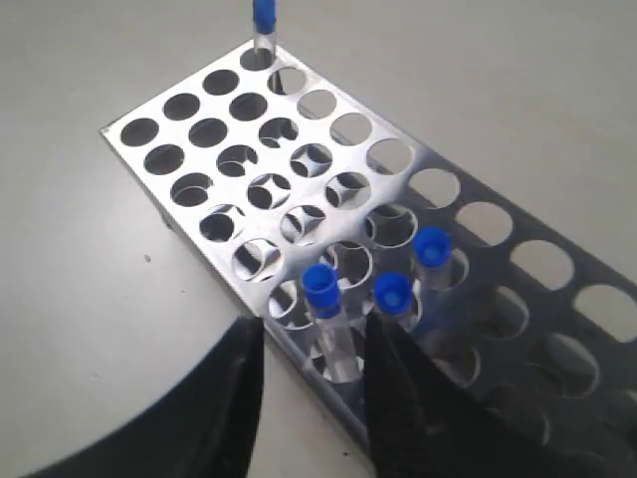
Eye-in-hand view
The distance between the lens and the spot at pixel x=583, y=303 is 26.0 cm.
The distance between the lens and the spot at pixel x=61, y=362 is 28.1 cm.
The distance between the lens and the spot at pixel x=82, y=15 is 50.2 cm.
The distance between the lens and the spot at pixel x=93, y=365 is 27.7 cm.
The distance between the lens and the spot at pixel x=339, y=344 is 17.7 cm.
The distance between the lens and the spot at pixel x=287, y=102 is 25.6 cm.
